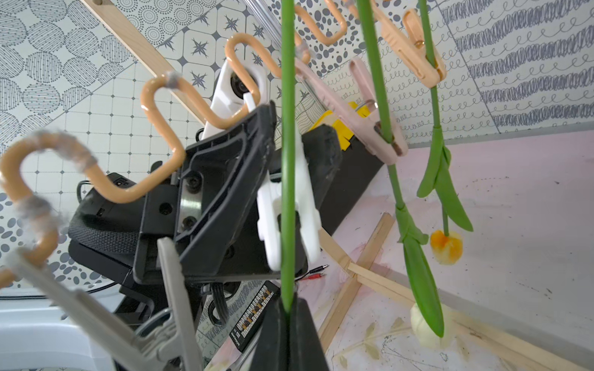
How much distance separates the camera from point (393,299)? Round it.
42 centimeters
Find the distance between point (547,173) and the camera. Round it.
40 centimeters
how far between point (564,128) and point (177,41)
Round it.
81 centimeters
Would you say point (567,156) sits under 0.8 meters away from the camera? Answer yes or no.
yes
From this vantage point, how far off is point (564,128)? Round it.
45 centimeters
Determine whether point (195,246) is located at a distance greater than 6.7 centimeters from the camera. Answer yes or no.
yes
